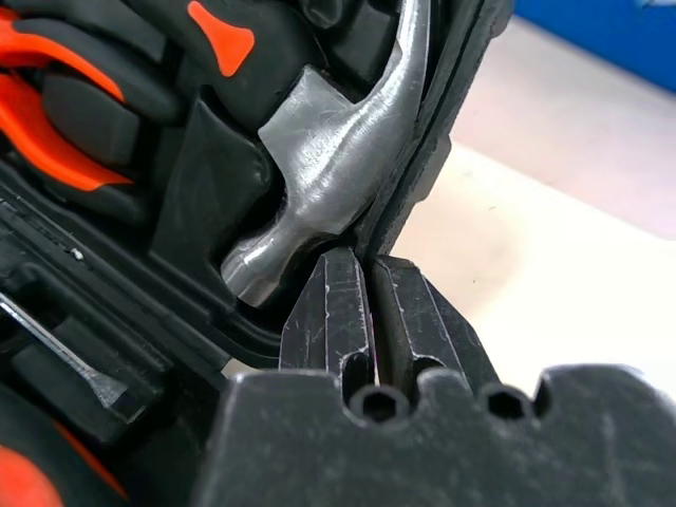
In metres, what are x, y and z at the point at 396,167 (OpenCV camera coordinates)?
(0.014, -0.019, 0.099)

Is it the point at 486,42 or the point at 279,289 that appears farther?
the point at 279,289

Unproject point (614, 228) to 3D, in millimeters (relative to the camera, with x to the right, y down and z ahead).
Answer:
(151, -10, 227)

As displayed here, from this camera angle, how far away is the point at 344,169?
0.323ft

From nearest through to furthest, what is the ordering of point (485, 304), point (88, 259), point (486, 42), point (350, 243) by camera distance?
point (486, 42), point (350, 243), point (88, 259), point (485, 304)

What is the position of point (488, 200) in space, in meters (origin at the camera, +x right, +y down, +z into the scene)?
(0.084, -0.026, 0.231)

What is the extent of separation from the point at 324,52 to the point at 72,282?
10.6 cm

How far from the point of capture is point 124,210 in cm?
13.9

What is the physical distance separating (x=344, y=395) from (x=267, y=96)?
0.08 meters

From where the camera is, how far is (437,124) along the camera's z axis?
0.305 feet

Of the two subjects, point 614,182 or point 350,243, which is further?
point 614,182

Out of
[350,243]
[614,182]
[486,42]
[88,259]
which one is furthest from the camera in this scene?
[614,182]

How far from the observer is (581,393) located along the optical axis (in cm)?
4.8

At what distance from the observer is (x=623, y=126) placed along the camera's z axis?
294mm

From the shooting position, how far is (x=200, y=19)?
11.2 centimetres

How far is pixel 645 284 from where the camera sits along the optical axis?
0.670ft

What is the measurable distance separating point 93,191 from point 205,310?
2.34 inches

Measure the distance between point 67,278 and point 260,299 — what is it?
2.68 inches

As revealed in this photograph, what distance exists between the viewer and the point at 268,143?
0.11 meters

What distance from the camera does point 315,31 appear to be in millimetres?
108

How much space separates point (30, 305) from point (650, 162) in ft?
1.11

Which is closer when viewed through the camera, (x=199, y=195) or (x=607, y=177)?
(x=199, y=195)

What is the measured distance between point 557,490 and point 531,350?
15.2cm
